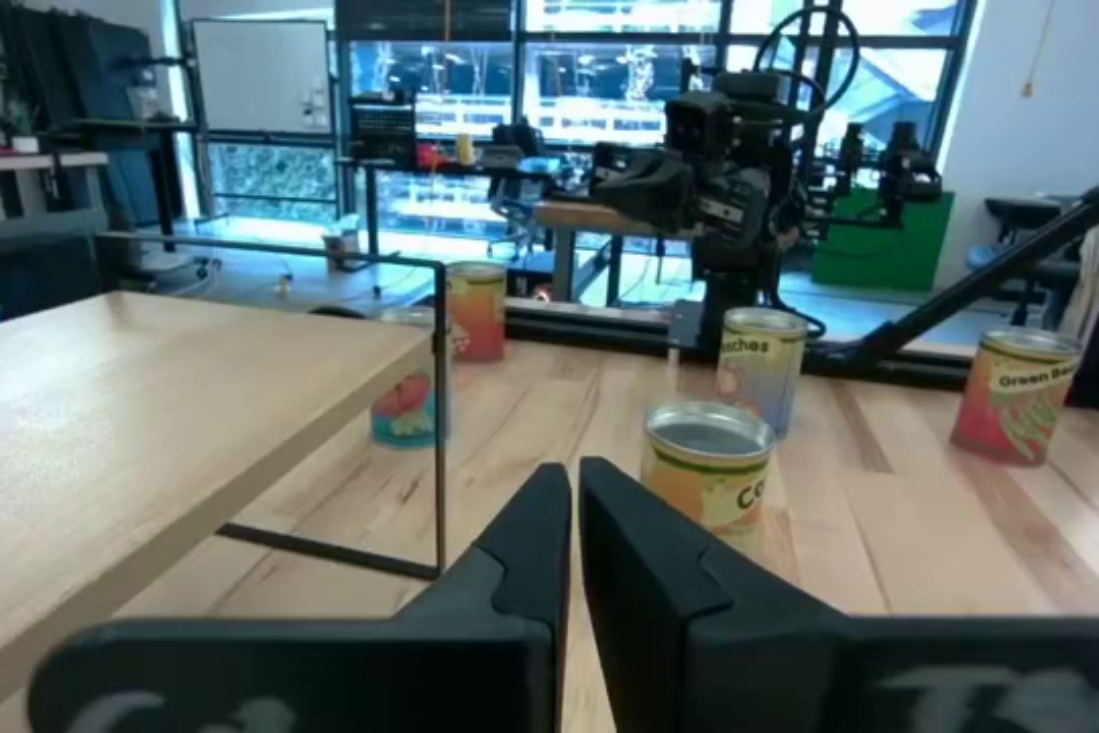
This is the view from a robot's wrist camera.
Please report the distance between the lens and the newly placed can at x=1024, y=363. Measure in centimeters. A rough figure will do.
50
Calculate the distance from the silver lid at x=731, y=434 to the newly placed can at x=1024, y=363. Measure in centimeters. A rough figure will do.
32
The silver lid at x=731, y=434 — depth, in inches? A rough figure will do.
14
